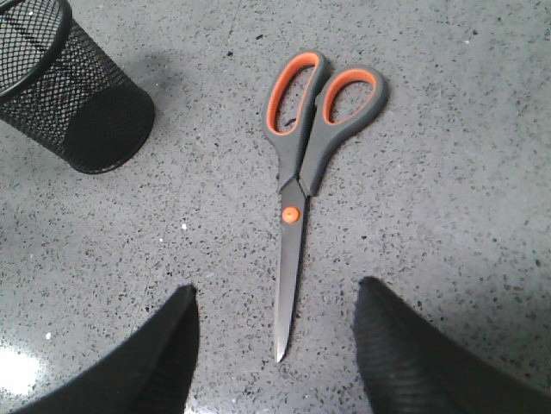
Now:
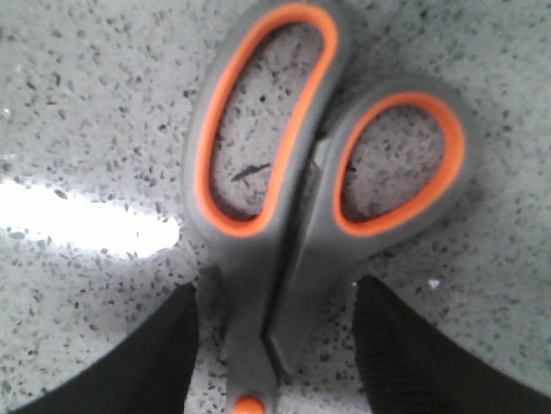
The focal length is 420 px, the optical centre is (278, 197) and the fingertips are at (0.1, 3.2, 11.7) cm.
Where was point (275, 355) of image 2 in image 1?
[303, 188]
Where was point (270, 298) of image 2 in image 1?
[299, 160]
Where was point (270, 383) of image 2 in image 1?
[302, 203]
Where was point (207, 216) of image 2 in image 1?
[271, 130]
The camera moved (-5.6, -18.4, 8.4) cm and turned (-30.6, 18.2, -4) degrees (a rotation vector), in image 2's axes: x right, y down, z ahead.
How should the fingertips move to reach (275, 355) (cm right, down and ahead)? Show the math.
Match in image 1: (303, 188)
Lens distortion: small
With the camera's turn undone = (303, 188) rotated by (30.6, -18.2, 4) degrees = (166, -74)
Shift in y = -74 − 355 = -429 px
Pixels from centre = -74 − 197 = -271 px
Depth = (focal length × move down − pixels from centre × move ahead) ÷ shift = (420 × (-18.4) − (-271) × 8.4) ÷ (-429) = (-7728 − (-2276.4)) ÷ (-429) = -5451.6 ÷ (-429) = 12.7 cm
Right of the camera = (x − centre x) × depth ÷ focal length = (275 − 278) × 12.7 ÷ 420 = -0.1 cm
Down from the camera = (y − centre y) × depth ÷ focal length = (355 − 197) × 12.7 ÷ 420 = 4.8 cm
Offset = (right, down, depth) − fingertips = (-0.1, 4.8, 12.7) − (0.1, 3.2, 11.7) = (-0.2, 1.6, 1.0) cm
If I closed now, would that point be between the fingertips? maybe
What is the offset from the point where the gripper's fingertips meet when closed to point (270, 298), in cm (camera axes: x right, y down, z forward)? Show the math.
Match in image 1: (299, 160)
Lens distortion: small
With the camera's turn undone = (299, 160) rotated by (30.6, -18.2, 4) degrees = (161, -117)
Shift in y = -117 − 298 = -415 px
Pixels from centre = -117 − 197 = -314 px
Depth = (focal length × move down − pixels from centre × move ahead) ÷ shift = (420 × (-18.4) − (-314) × 8.4) ÷ (-415) = (-7728 − (-2637.6)) ÷ (-415) = -5090.4 ÷ (-415) = 12.3 cm
Right of the camera = (x − centre x) × depth ÷ focal length = (270 − 278) × 12.3 ÷ 420 = -0.2 cm
Down from the camera = (y − centre y) × depth ÷ focal length = (298 − 197) × 12.3 ÷ 420 = 3.0 cm
Offset = (right, down, depth) − fingertips = (-0.2, 3.0, 12.3) − (0.1, 3.2, 11.7) = (-0.3, -0.2, 0.6) cm
If I closed now, would that point be between the fingertips? maybe
